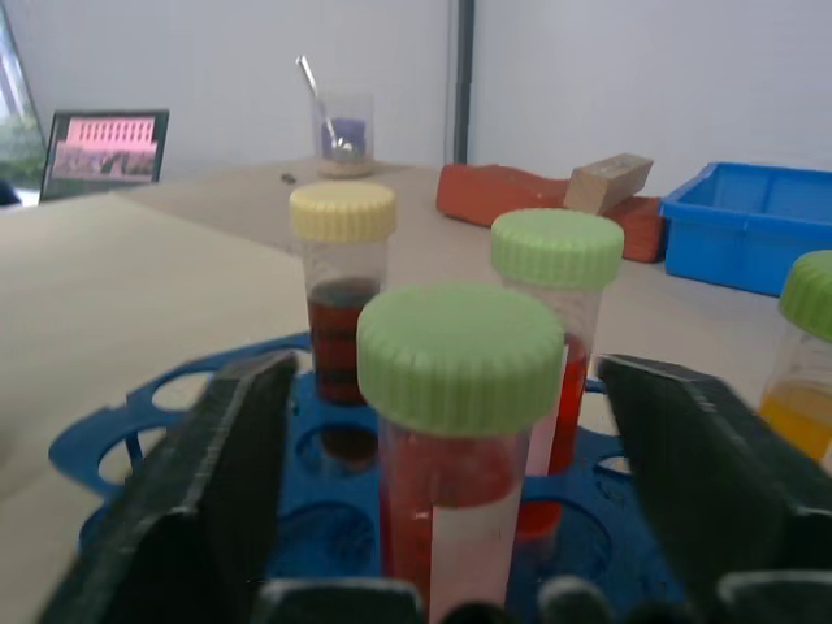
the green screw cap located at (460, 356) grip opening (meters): 0.033
